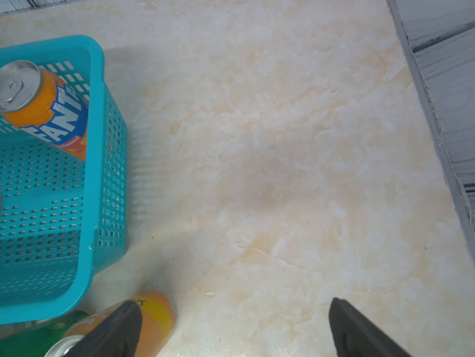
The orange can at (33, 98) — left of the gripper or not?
yep

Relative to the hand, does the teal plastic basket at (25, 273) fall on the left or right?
left

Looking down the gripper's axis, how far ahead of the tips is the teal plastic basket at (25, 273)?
120 mm

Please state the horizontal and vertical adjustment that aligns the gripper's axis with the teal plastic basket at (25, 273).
left: 274 mm; down: 117 mm

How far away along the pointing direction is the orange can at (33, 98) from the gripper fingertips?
141 mm

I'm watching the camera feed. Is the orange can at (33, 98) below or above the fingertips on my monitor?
above

